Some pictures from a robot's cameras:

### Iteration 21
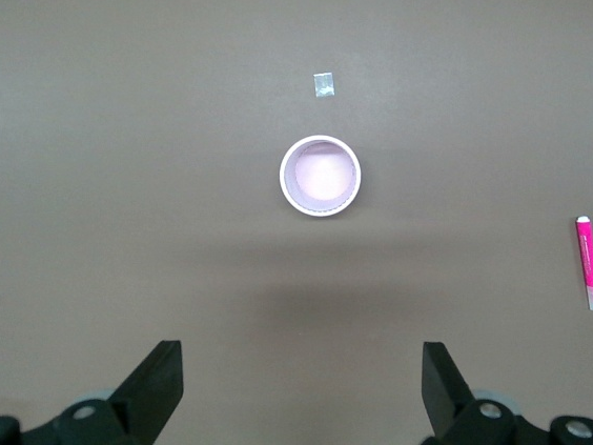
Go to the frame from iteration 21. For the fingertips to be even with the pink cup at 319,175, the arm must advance 35.6 cm.

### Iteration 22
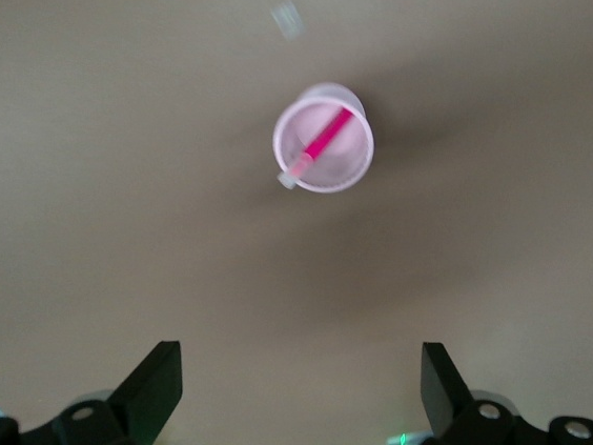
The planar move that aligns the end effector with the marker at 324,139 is 0.5 cm to the right and 9.8 cm up.
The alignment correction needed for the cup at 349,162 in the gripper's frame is 3.1 cm to the right and 7.5 cm up.
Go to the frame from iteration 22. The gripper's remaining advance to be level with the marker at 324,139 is 24.7 cm.
